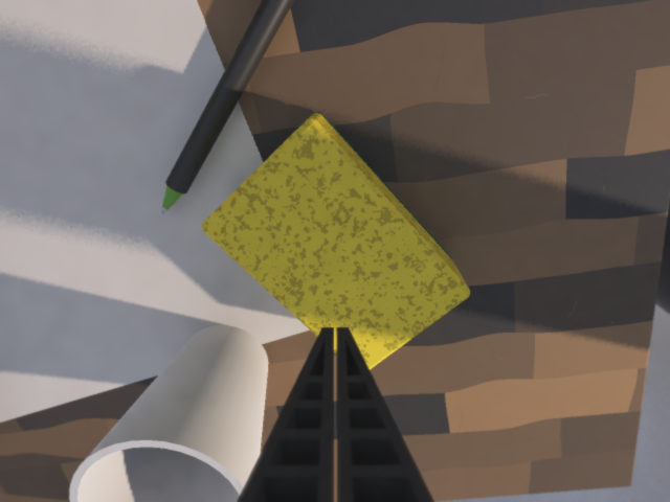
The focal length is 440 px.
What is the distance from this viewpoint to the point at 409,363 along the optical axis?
24.8cm

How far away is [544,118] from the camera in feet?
0.650

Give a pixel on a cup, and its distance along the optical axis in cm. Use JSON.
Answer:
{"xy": [188, 419], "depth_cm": 16.3}

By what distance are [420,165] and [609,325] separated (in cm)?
13.6

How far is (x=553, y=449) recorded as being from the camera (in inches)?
10.52

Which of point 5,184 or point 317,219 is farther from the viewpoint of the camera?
point 5,184

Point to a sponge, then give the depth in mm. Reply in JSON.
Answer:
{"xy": [337, 244], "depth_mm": 178}

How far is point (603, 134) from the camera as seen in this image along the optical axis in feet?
0.655

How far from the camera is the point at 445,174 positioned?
208 mm

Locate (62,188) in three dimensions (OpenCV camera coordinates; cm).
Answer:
(-13.3, -3.0, 21.5)

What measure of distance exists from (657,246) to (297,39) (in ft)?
0.654

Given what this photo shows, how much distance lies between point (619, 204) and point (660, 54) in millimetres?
66

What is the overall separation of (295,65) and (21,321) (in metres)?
0.203

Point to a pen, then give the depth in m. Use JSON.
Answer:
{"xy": [225, 97], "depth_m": 0.187}

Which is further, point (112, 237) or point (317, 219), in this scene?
point (112, 237)

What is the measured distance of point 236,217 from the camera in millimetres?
175

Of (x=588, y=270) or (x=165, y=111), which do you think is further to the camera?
(x=588, y=270)

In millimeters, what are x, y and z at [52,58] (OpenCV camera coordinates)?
(-124, -85, 193)

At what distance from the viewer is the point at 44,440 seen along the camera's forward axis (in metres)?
0.276

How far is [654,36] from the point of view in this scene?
18.5 cm
